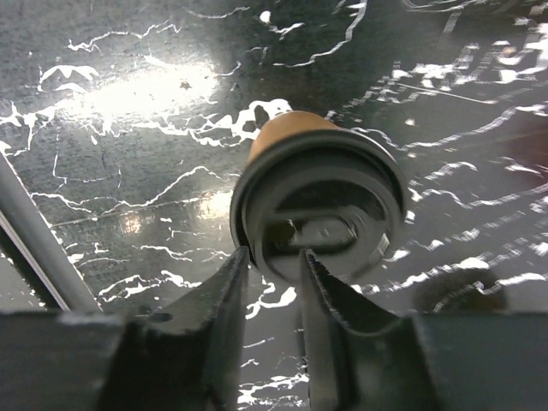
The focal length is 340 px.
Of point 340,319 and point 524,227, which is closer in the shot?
point 340,319

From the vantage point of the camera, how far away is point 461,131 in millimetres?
255

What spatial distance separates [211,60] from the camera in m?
0.21

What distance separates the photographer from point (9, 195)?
24.8 cm

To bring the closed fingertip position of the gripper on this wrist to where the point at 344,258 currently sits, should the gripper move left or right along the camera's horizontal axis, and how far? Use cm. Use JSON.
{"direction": "right", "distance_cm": 3.4}

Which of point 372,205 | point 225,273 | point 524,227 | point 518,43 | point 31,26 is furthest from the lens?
point 524,227

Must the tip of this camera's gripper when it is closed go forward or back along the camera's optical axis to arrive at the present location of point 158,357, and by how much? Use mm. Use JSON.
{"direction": "back", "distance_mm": 101}

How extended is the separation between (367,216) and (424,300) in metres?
0.24

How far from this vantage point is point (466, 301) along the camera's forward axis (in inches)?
13.91

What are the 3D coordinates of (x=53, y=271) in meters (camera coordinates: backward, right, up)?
(-0.287, -0.194, -0.054)

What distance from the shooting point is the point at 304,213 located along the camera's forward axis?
0.15m

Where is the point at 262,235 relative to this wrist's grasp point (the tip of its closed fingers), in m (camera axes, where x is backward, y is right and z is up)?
(-0.002, -0.005, 0.008)

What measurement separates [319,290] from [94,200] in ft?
0.73

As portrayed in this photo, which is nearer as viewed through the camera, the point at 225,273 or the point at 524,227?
the point at 225,273

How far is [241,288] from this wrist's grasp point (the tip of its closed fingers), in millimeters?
31

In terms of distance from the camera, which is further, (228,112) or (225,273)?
(228,112)

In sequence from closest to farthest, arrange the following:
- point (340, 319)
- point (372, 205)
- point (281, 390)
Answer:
point (340, 319) < point (372, 205) < point (281, 390)

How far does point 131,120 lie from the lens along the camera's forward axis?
0.748 feet

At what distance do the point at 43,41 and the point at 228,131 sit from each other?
122mm

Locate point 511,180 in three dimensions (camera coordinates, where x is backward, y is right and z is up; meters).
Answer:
(-0.282, 0.199, 0.025)

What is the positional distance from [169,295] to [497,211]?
30.6 cm

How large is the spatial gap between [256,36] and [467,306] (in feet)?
1.11

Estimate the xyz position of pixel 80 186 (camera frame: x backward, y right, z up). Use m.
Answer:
(-0.248, -0.147, 0.017)

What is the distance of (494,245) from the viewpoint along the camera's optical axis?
12.48 inches

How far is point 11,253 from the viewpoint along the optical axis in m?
0.27

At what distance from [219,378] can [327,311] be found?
0.099ft

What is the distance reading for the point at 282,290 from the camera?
1.048 feet
